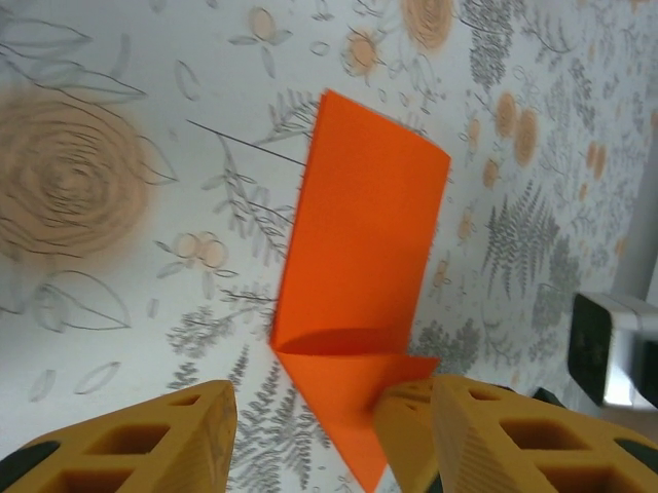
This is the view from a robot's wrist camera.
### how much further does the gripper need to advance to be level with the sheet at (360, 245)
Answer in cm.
9.9 centimetres forward.

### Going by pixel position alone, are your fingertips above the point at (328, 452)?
Yes.

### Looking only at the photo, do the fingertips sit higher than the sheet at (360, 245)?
No.

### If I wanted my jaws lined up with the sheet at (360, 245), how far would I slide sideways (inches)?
0.5 inches right, approximately.

